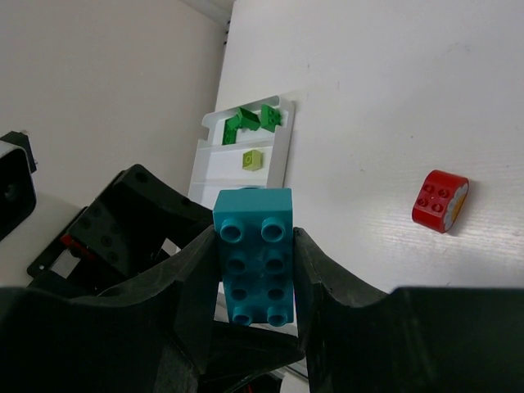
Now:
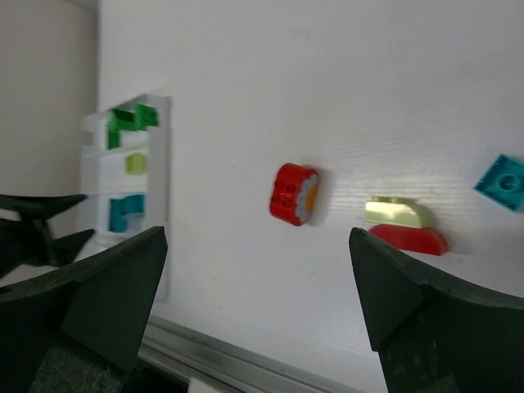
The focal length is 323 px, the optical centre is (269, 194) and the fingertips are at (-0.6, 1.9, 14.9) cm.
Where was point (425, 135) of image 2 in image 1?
out of view
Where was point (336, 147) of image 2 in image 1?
[491, 160]
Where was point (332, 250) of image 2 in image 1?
[479, 261]
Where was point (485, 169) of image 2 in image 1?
out of view
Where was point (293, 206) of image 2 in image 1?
[443, 212]
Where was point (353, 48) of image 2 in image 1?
out of view
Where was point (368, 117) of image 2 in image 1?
out of view
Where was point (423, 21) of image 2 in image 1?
out of view
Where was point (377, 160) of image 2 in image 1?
out of view
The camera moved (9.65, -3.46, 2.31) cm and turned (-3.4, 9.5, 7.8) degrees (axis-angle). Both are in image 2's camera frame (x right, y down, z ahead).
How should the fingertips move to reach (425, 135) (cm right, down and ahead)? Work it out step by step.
In image 1: out of view, so can't triangulate
Estimated depth ≈ 28.2 cm
Right of the camera ≈ 13.8 cm
Down from the camera ≈ -5.2 cm
From the fingertips = (right, down, depth) - fingertips = (13.8, -5.2, 28.2) - (-0.6, 1.9, 14.9) = (14.4, -7.1, 13.3) cm
Between the fingers? no
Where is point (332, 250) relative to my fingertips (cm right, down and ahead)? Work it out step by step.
In image 1: (479, 261)
Lens distortion: small
Without the rotation = (479, 261) rotated by (3.4, -9.5, -7.8) degrees = (414, 213)
Shift in x = 414 - 332 = 82 px
Pixels from centre = 414 - 269 = 145 px
Depth = (focal length · move right - pixels from centre · move ahead) / shift = (323 · 9.65 - 145 · 2.31) / 82 = (3116.95 - 334.95) / 82 = 2782 / 82 = 33.9 cm
Right of the camera = (x - centre x) · depth / focal length = (332 - 269) · 33.9 / 323 = 6.6 cm
Down from the camera = (y - centre y) · depth / focal length = (250 - 194) · 33.9 / 323 = 5.9 cm
From the fingertips = (right, down, depth) - fingertips = (6.6, 5.9, 33.9) - (-0.6, 1.9, 14.9) = (7.2, 4.0, 19.0) cm
Between the fingers? no
